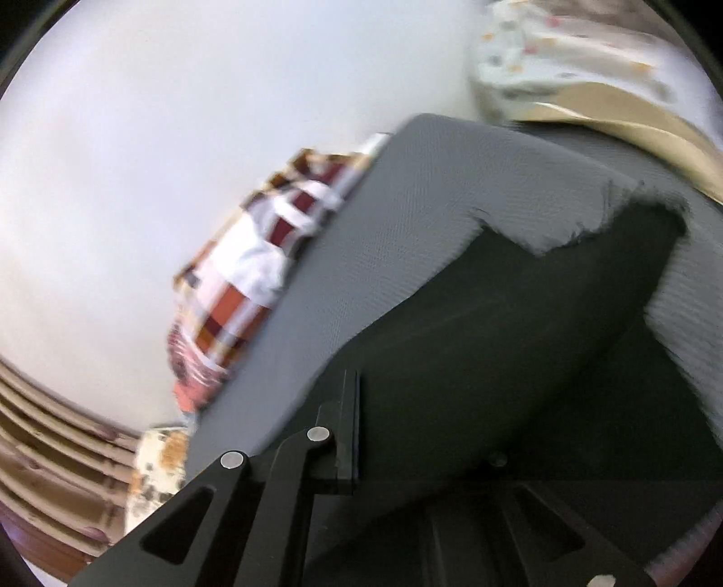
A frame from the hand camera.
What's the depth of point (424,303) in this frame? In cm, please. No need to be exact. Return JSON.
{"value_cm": 22}

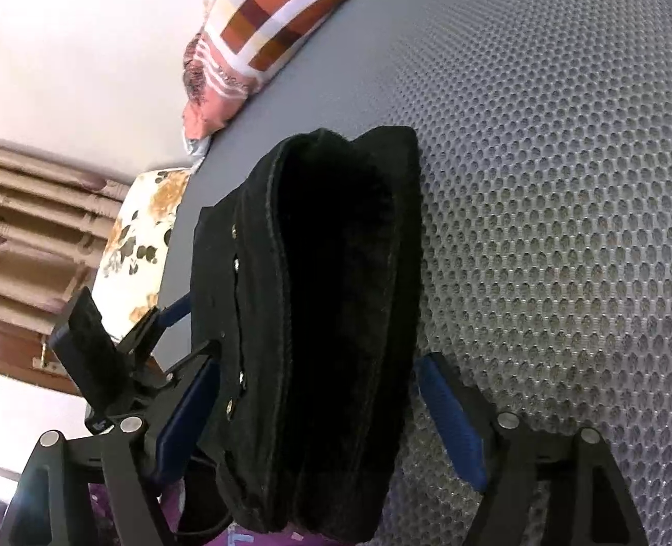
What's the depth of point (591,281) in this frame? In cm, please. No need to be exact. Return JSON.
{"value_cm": 7}

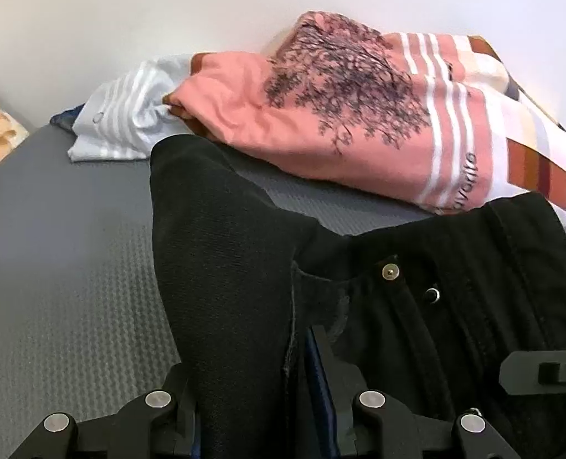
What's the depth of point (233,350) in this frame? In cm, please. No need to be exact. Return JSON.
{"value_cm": 10}

